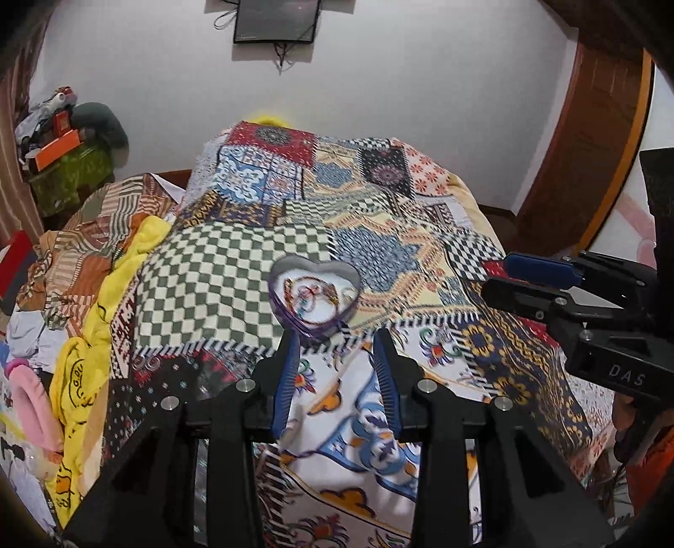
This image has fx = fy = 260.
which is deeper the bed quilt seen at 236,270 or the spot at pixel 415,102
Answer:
spot at pixel 415,102
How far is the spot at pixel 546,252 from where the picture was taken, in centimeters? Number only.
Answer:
149.2
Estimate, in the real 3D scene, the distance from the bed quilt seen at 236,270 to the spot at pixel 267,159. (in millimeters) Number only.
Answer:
382
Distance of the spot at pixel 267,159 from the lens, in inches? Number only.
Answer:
22.2
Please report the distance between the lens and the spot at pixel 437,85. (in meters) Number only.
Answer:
1.156
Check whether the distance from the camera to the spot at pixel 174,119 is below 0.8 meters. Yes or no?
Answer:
no
